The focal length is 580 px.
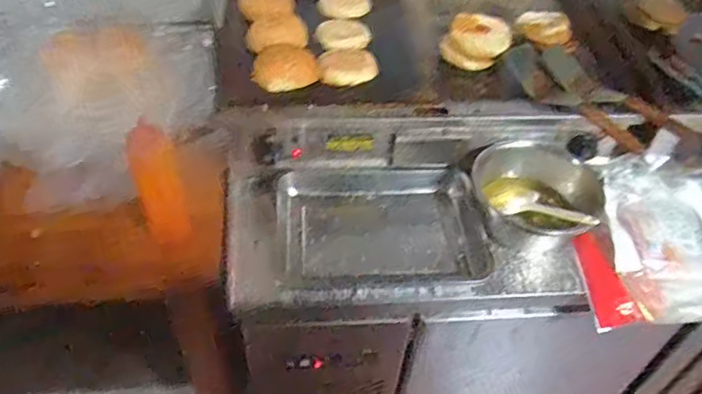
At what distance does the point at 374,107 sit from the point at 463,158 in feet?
0.580

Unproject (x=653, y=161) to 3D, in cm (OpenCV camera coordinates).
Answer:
(54.0, -6.3, 104.0)

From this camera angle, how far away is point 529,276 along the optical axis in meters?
0.944

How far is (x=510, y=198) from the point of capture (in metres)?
1.038

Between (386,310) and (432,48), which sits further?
(432,48)

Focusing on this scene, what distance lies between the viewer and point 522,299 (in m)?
0.936

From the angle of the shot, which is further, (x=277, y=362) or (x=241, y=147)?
(x=277, y=362)

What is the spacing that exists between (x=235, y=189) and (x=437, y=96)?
1.299 ft

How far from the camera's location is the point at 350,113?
0.988m

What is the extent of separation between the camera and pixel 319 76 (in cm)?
100.4

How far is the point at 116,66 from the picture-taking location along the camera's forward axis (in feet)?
3.992

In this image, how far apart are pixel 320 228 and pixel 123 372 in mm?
970

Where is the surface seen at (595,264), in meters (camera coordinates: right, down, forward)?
(0.400, 0.110, 0.953)

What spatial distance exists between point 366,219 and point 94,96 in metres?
0.596

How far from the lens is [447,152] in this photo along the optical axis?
40.18 inches

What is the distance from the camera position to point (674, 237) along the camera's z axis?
1001 mm

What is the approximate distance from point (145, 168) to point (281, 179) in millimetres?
242

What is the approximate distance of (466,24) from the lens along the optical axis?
3.439ft

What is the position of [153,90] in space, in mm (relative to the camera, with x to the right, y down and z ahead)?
(-410, -221, 1208)

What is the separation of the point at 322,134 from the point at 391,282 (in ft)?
0.915

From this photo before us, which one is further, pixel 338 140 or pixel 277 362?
pixel 277 362
